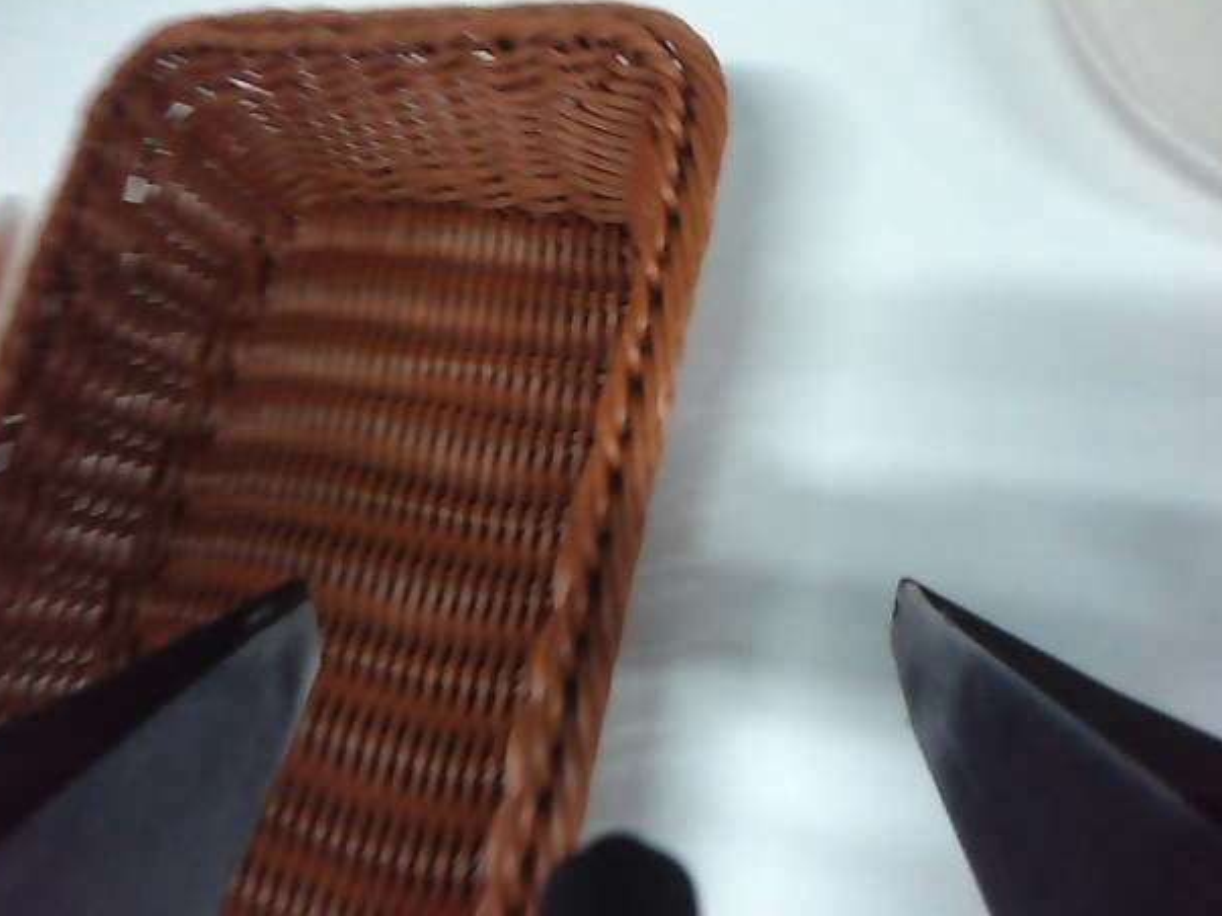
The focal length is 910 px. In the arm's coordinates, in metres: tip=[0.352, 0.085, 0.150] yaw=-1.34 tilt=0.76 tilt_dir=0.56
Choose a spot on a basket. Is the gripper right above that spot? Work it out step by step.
Basket: at (343, 337)
Spot straight below the gripper: (741, 696)
Error right in the image ≈ -0.120 m
Error up in the image ≈ 0.108 m
Image right, in the arm's axes = (cos(yaw), sin(yaw)) = (cos(-1.34), sin(-1.34)) = (0.229, -0.973)
Image up, in the arm's axes = (-sin(yaw), cos(yaw)) = (0.973, 0.229)
Move = error right × image right + error up × image up = -0.120 × (0.229, -0.973) + 0.108 × (0.973, 0.229) = (0.078, 0.141) m
Target = tip + move = (0.352, 0.085) + (0.078, 0.141) = (0.430, 0.226) m
Distance to move = √(0.078² + 0.141²) = 0.161 m
Lined up (within 0.02 m)? 0.161 ≥ 0.02, so no
